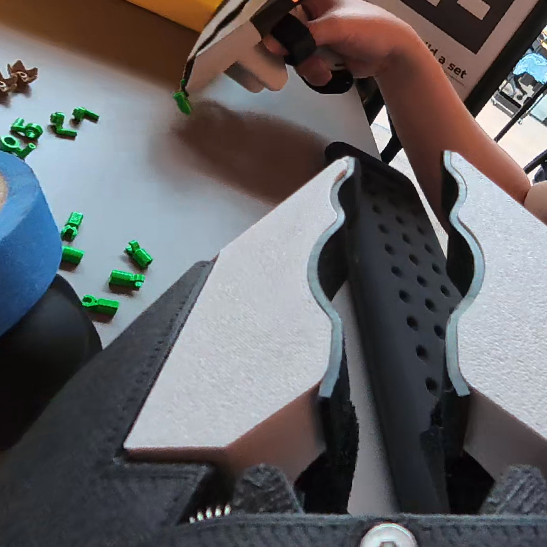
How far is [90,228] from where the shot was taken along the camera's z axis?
0.908ft

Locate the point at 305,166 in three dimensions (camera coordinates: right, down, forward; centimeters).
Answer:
(3.1, -9.0, 41.2)

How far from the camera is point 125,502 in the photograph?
0.227ft

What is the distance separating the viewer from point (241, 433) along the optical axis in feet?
0.236

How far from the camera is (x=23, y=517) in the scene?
0.071 metres

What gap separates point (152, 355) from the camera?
8.6 cm

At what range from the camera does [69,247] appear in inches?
10.38

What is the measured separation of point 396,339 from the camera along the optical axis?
0.292 meters

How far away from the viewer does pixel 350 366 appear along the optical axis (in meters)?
0.294

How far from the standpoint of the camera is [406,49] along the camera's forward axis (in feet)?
1.249
